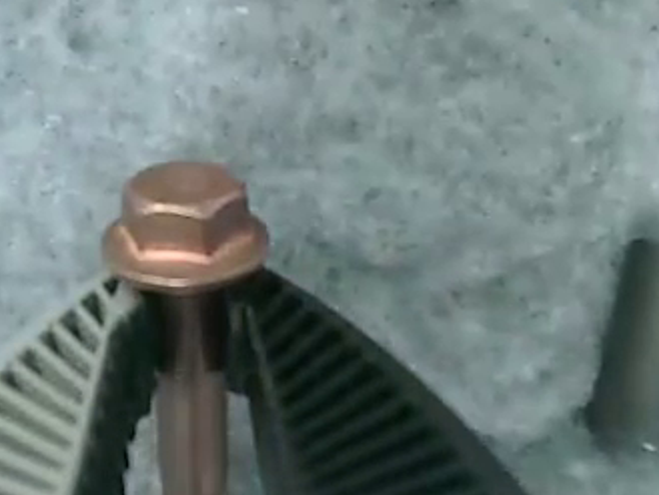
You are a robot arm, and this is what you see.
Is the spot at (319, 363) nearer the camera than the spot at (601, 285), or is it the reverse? the spot at (319, 363)
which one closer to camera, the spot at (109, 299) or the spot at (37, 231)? the spot at (109, 299)
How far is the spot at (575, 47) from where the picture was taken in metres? around 0.159 m
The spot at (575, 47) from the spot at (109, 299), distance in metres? around 0.093 m
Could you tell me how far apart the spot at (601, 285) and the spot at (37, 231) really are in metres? around 0.095 m
